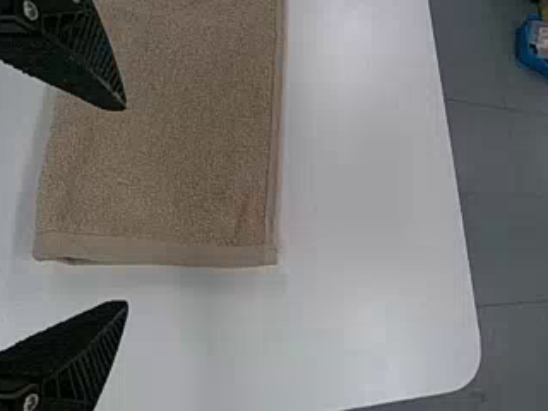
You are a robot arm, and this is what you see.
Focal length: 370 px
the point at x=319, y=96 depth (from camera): 342 mm
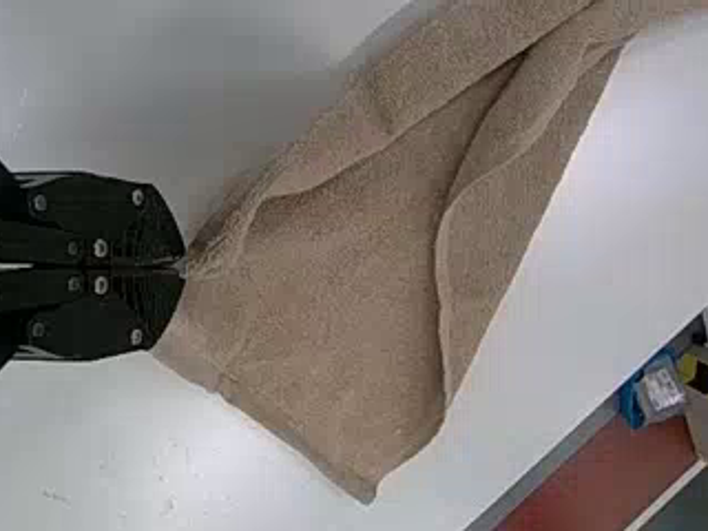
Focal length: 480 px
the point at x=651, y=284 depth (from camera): 444 mm
